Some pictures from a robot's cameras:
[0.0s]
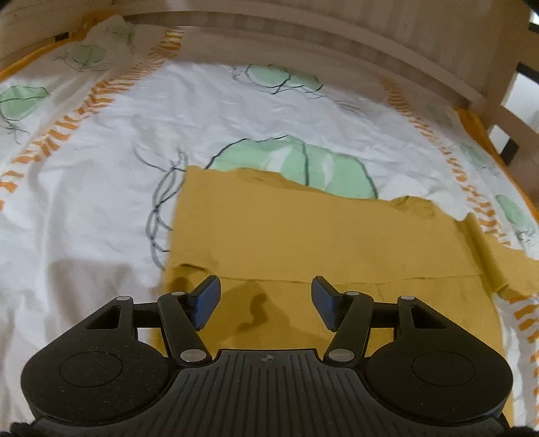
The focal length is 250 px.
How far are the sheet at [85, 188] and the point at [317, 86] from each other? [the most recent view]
From the sheet at [85, 188] to the point at [317, 86] it is 0.643 meters.
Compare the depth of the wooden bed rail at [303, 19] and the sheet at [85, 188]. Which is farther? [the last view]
Between the wooden bed rail at [303, 19] and the sheet at [85, 188], the object deeper in the scene is the wooden bed rail.
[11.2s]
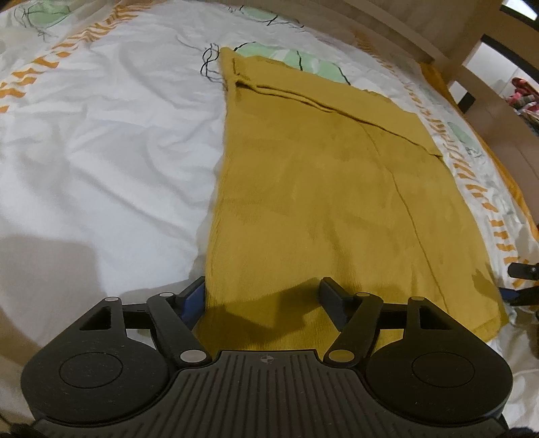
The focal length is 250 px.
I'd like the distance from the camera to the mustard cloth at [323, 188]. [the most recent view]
The camera sees the mustard cloth at [323, 188] at a depth of 0.215 meters.
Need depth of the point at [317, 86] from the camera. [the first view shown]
From the lens, the point at [317, 86] is about 0.634 meters away.
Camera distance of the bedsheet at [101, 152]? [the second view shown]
The bedsheet at [101, 152] appears at a camera distance of 0.164 meters.
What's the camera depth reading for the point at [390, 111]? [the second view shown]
Judging by eye, the point at [390, 111] is 0.410 meters from the camera.
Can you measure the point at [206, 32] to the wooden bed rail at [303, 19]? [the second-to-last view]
Measured point to point, the point at [206, 32] and the wooden bed rail at [303, 19] are 0.384 meters apart.
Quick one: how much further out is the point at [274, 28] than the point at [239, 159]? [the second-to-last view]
Relative to the point at [239, 159], the point at [274, 28] is further back by 0.478 meters.
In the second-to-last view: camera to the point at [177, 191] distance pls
The point at [177, 191] has a depth from the camera of 0.276 meters.
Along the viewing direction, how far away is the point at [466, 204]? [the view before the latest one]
Judging by eye, the point at [466, 204] is 0.383 meters from the camera.
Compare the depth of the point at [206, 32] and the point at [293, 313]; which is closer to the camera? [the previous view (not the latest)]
Between the point at [293, 313] and the point at [206, 32], the nearer to the camera turns out to be the point at [293, 313].
